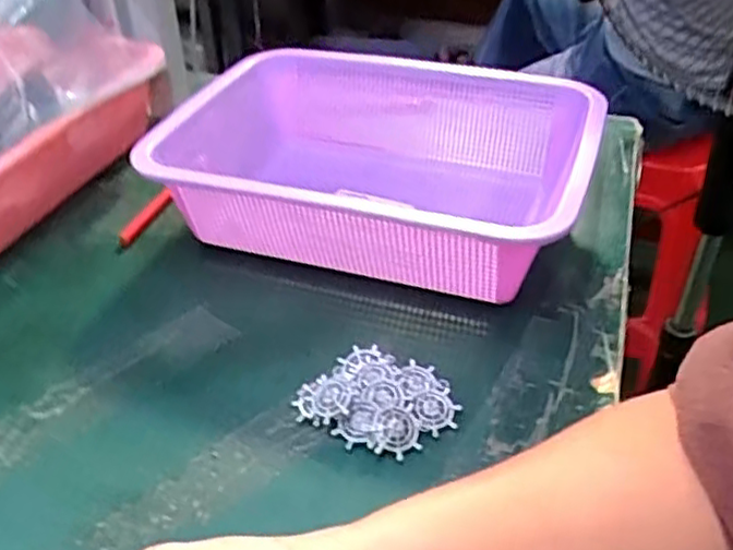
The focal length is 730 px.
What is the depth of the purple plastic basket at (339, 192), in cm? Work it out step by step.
Opposite edges: (143, 135), (573, 225)
Real span ~ 32.9 cm
Apparent span = sqrt((573 - 143)**2 + (225 - 135)**2) = 439 px
Distance = focal length * real span / apparent span = 730 * 32.9 / 439 = 54.7 cm
